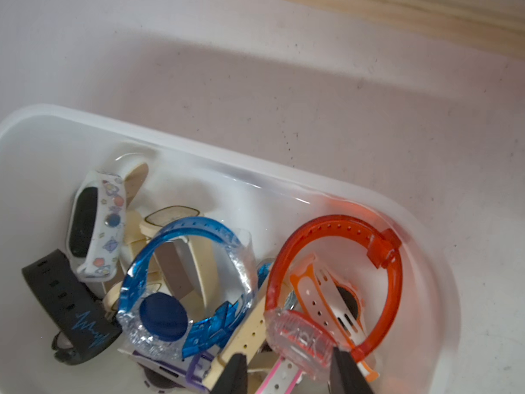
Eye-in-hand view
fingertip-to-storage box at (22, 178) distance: 202 mm
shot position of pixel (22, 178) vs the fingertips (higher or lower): higher
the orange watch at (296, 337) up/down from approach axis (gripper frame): down: 25 mm
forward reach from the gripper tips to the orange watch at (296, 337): 33 mm
